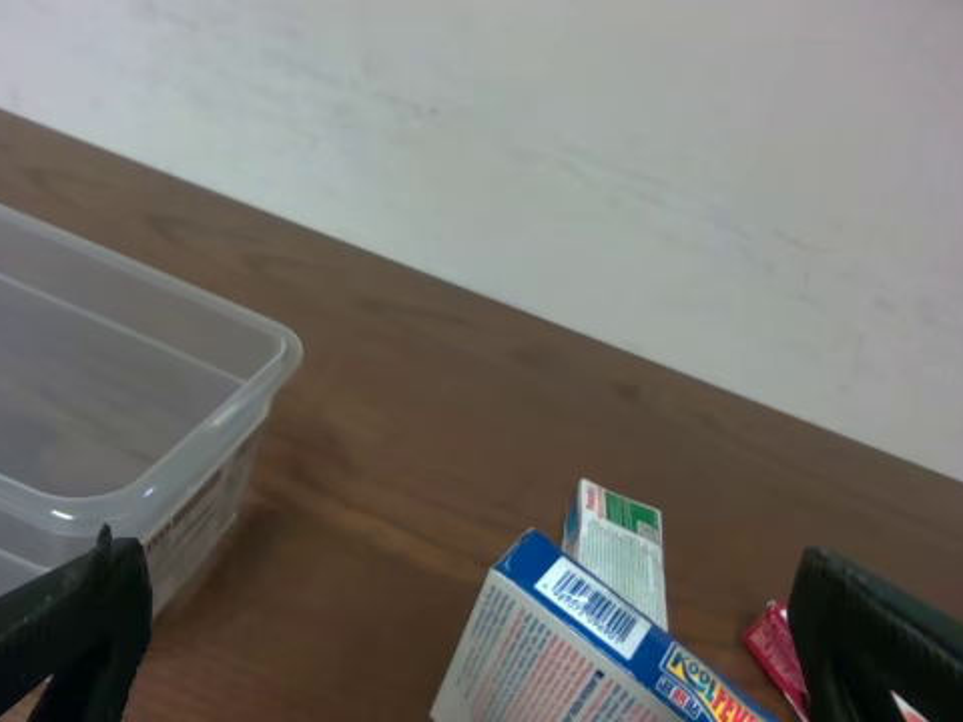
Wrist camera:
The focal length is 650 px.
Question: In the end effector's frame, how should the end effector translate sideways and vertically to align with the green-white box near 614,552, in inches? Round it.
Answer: 3 inches right; 6 inches down

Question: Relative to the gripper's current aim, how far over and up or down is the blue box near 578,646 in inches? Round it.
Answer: 1 inch right; 3 inches down

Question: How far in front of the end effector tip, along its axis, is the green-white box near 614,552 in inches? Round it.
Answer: ~8 inches

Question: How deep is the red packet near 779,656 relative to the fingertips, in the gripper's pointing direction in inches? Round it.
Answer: ~7 inches

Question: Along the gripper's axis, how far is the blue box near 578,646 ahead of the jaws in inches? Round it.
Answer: ~3 inches

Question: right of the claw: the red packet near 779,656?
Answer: yes

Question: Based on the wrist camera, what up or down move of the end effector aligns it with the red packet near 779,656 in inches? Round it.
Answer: 8 inches down

